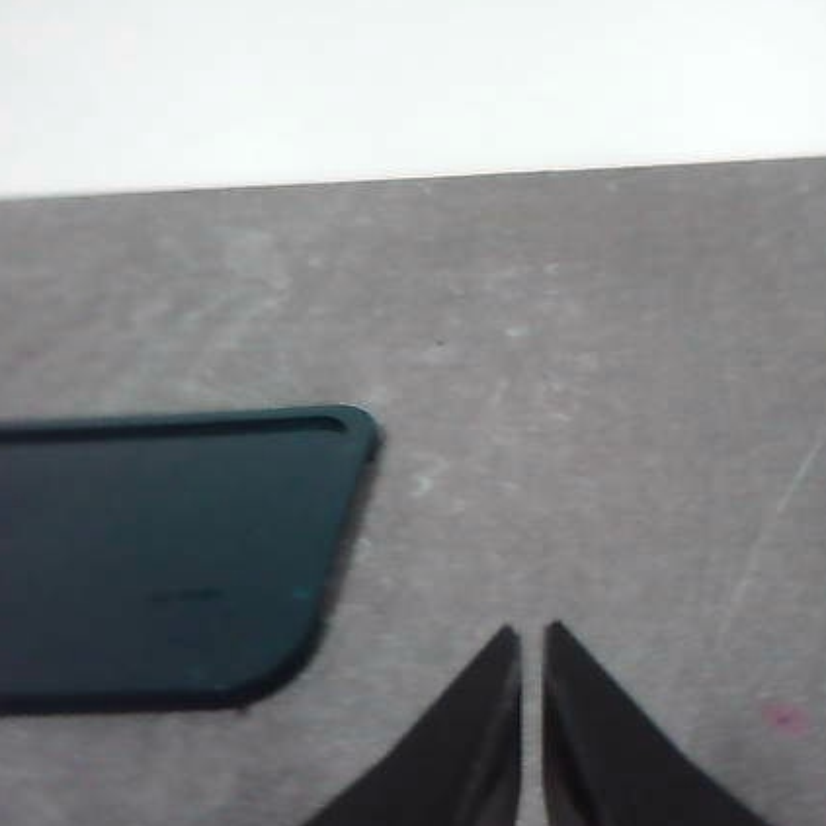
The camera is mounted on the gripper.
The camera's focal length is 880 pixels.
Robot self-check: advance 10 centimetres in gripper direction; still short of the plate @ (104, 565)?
Yep.
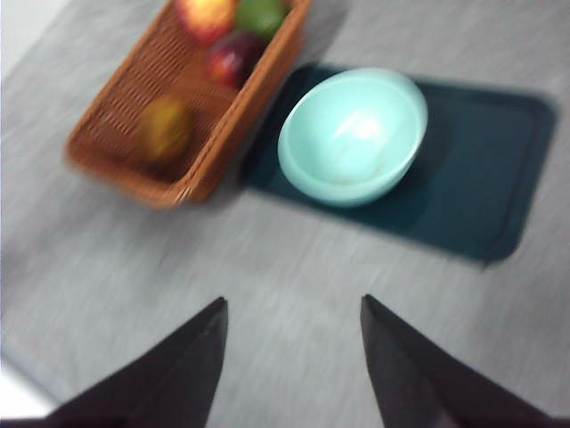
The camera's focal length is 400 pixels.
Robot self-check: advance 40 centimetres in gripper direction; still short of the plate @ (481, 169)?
Nope.
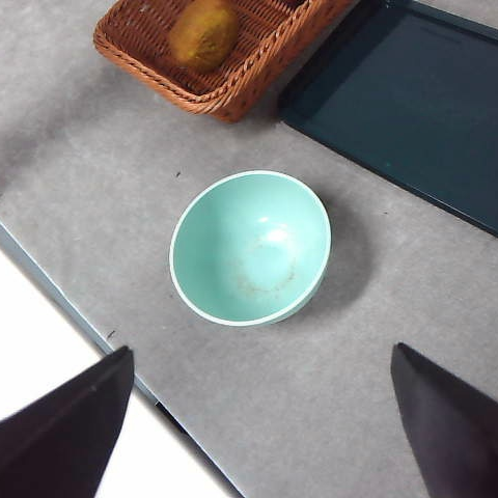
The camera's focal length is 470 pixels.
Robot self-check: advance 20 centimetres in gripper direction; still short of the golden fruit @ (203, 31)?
Yep.
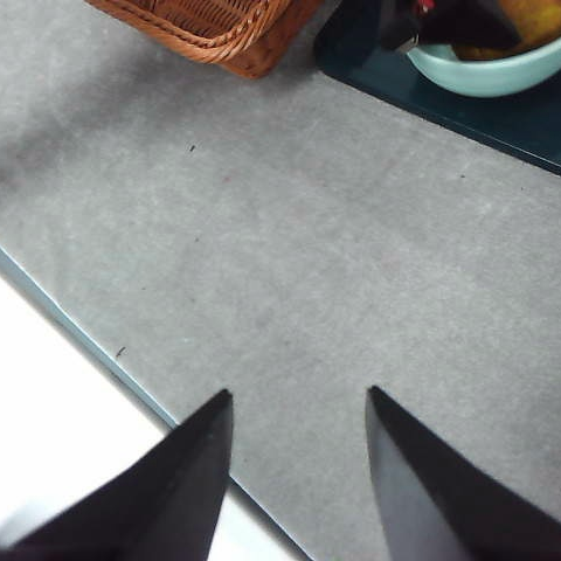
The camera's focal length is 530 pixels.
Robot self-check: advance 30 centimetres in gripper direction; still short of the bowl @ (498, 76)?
Nope.
